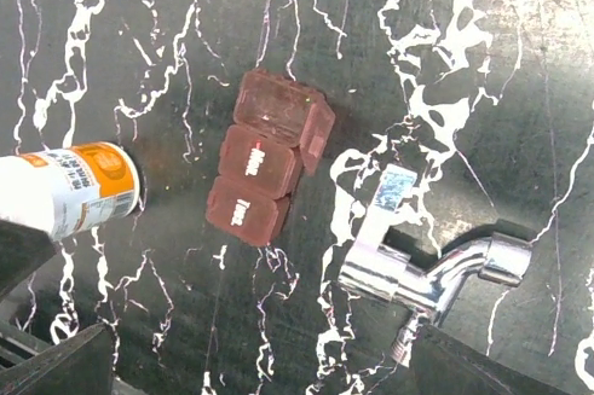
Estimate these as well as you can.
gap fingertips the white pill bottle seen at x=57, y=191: 18 cm
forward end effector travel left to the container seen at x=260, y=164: 13 cm
